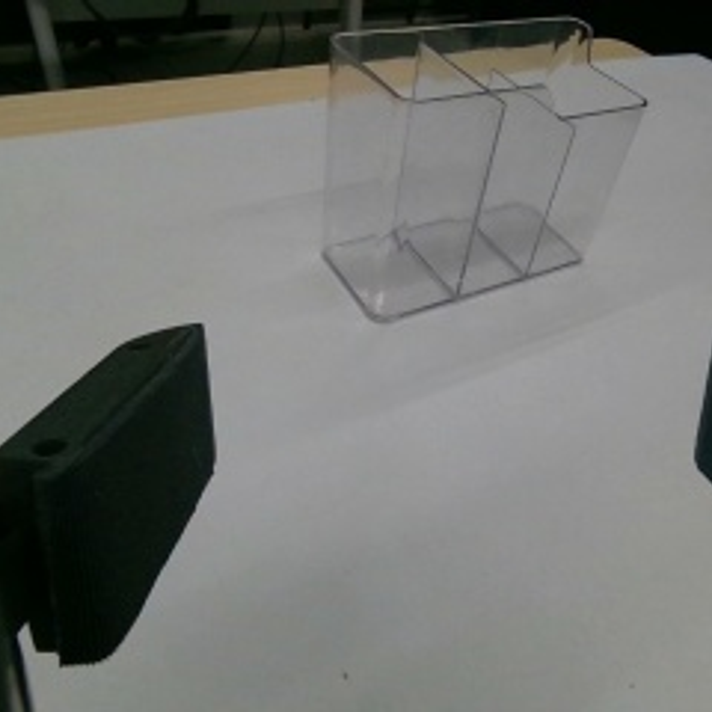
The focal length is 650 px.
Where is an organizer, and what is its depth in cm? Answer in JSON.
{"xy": [482, 126], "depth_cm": 23.6}
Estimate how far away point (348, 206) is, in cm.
27.0
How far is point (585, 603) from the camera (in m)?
0.205
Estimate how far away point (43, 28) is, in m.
1.358
